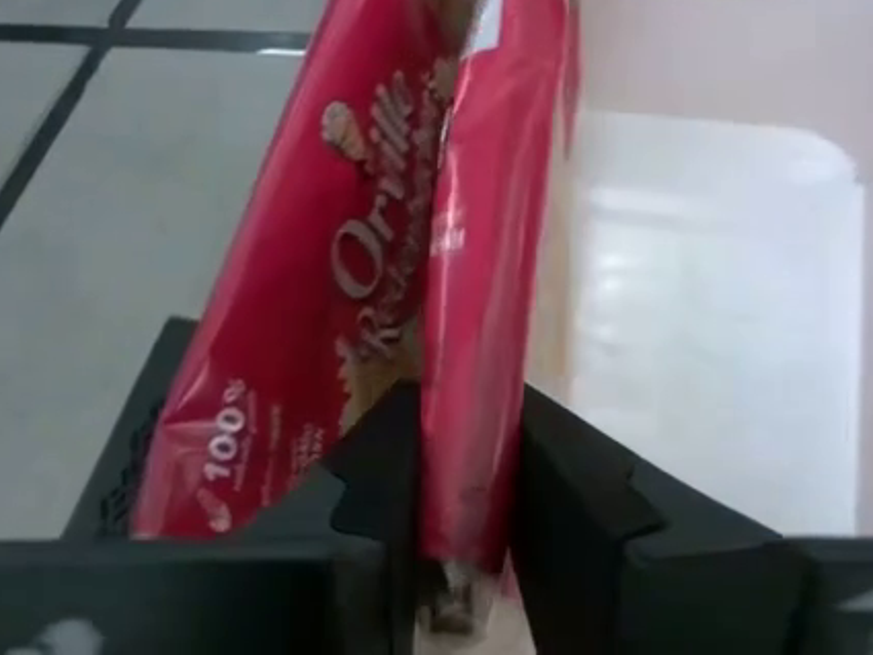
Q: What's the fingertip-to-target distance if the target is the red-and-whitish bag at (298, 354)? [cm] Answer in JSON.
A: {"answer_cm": 3.1}
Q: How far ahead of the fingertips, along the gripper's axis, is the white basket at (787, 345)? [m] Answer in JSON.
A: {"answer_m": 0.073}
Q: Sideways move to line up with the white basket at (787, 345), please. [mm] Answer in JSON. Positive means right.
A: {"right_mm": 100}
